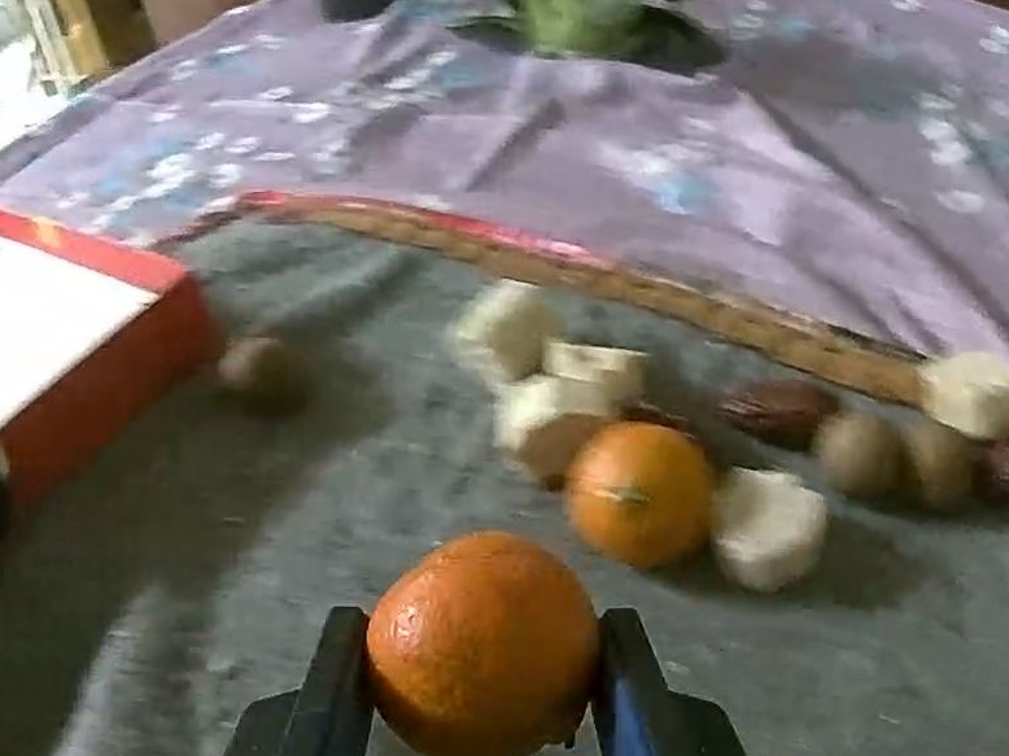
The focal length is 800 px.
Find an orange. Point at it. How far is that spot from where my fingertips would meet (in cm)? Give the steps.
Where the fingertips would meet: at (475, 651), depth ≈ 12.9 cm
Orange: at (484, 649), depth ≈ 10.1 cm
Forward = object depth - fingertip depth = 10.1 - 12.9 = -2.8 cm
Right of the fingertips ≈ 0.1 cm
Down from the fingertips ≈ -0.8 cm
Straight-line distance = √(forward² + right² + down²) = √((-2.8)² + 0.1² + (-0.8)²) = 2.9 cm
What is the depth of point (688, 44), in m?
0.404
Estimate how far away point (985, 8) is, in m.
0.445
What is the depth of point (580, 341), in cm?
24.9
